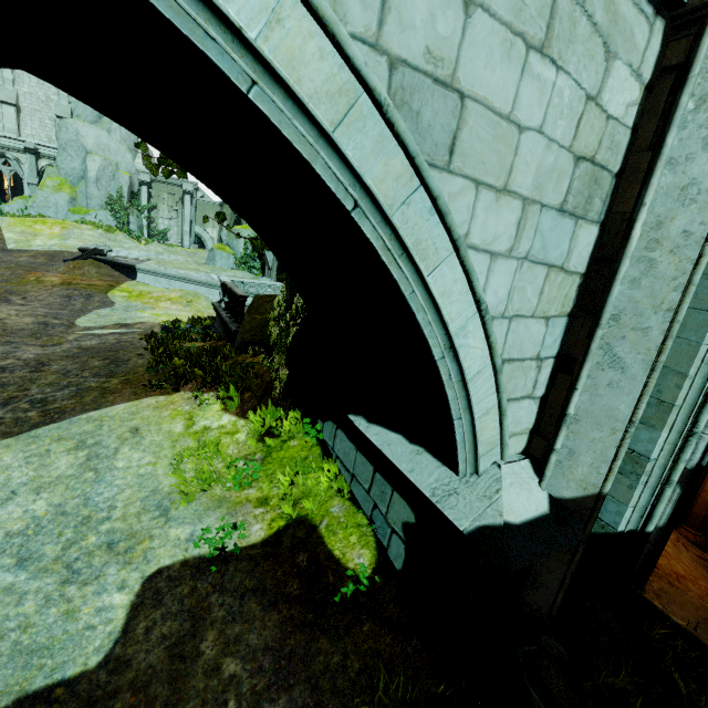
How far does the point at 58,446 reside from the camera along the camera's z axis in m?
5.66

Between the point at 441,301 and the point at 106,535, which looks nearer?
the point at 441,301

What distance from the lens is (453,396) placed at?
10.3 feet

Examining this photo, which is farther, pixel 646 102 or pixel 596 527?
pixel 596 527

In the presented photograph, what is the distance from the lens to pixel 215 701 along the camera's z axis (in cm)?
314

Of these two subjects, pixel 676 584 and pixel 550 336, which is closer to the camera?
pixel 550 336

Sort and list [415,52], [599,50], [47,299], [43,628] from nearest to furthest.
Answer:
[415,52]
[599,50]
[43,628]
[47,299]

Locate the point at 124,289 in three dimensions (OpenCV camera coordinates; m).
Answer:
(-10.88, -3.07, 16.78)

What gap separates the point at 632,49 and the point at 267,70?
290 centimetres

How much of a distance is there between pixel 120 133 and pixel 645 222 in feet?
125

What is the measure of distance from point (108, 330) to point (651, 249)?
14.0 metres

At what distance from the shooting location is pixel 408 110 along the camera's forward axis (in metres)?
2.01

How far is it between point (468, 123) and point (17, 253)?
28.0m

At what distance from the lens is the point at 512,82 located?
7.49ft

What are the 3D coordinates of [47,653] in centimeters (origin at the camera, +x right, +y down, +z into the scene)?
(-287, 280, 331)

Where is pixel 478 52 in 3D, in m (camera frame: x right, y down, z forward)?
(0.74, -1.79, 2.10)

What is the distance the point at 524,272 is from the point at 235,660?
4.47m

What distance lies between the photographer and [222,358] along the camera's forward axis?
27.8 feet

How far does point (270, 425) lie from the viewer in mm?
6129

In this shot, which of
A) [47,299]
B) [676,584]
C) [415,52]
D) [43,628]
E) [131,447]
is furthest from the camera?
[47,299]

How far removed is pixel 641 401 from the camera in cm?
314

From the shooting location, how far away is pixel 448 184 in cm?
230

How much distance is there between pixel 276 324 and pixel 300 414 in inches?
77.8
